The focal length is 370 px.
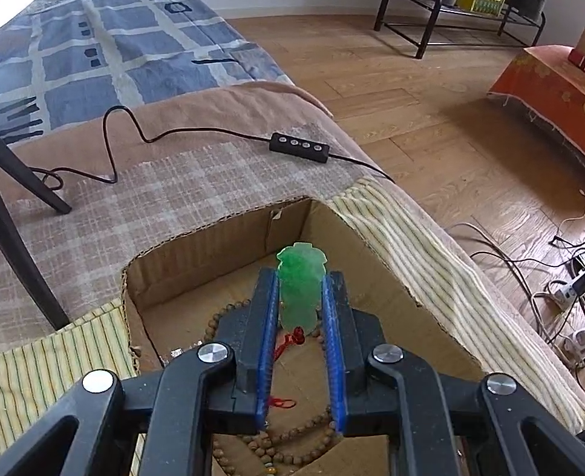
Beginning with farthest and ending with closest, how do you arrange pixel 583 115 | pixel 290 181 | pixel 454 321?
pixel 583 115 > pixel 290 181 > pixel 454 321

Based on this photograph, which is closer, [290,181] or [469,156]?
[290,181]

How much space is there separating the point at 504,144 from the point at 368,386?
4.522 ft

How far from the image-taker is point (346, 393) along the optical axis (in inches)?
2.91

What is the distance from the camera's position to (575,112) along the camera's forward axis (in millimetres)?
1067

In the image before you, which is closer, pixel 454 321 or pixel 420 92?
pixel 454 321

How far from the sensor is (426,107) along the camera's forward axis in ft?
4.02

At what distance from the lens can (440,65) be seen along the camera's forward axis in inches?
59.58

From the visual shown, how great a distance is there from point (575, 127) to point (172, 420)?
1583 mm

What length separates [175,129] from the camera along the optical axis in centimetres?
41.0

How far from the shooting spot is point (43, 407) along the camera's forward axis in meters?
0.21

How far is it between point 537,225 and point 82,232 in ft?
3.62

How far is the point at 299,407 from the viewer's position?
0.813ft

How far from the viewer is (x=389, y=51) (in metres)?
1.50

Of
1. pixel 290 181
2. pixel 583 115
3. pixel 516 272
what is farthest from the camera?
pixel 583 115

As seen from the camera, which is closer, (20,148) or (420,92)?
(20,148)

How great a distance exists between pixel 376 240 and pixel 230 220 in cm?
15.2

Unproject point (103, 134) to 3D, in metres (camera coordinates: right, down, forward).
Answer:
(-0.227, -0.117, 0.392)

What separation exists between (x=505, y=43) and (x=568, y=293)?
2.21m

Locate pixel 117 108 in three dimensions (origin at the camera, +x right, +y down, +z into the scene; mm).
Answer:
(-239, -169, 444)

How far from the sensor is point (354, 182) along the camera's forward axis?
0.41 meters

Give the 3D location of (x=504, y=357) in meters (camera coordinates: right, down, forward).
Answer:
(0.194, 0.118, 0.296)

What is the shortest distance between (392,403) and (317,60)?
4.714ft
